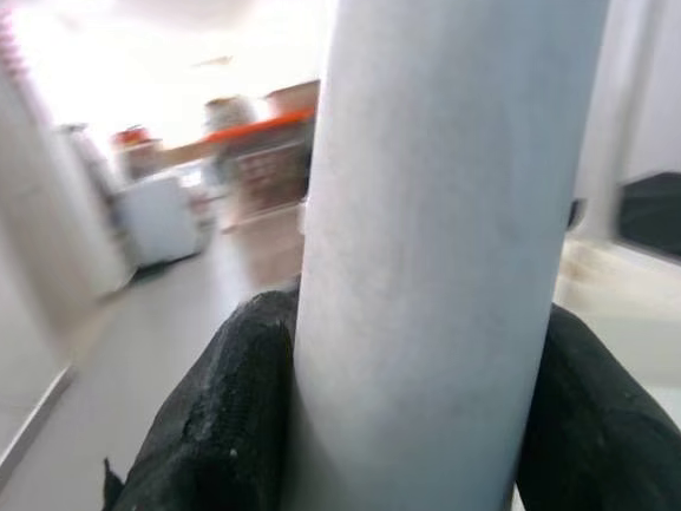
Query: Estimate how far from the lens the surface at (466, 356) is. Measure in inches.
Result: 2.4in
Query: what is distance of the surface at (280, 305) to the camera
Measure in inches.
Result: 3.0in
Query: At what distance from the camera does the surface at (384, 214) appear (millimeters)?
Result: 58mm
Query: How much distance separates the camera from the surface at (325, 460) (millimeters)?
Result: 65mm
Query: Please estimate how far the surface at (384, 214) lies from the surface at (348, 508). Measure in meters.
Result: 0.040m
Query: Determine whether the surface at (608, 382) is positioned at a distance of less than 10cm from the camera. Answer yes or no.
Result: yes
